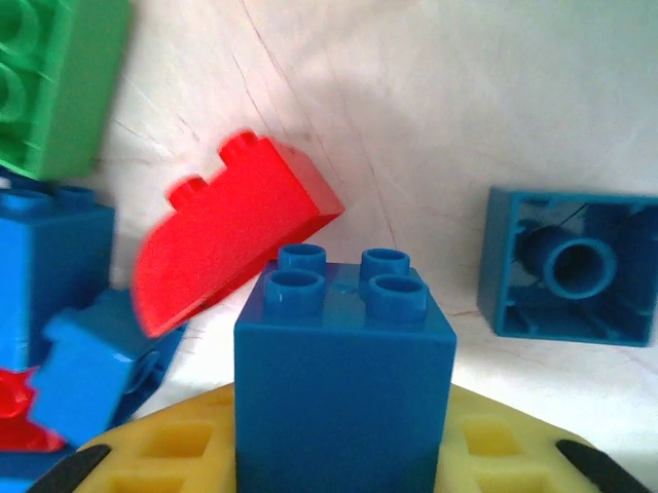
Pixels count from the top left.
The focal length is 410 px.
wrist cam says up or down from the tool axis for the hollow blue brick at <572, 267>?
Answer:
up
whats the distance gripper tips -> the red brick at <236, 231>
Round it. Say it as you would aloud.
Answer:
two inches
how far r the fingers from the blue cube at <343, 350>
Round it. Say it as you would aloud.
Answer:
two inches
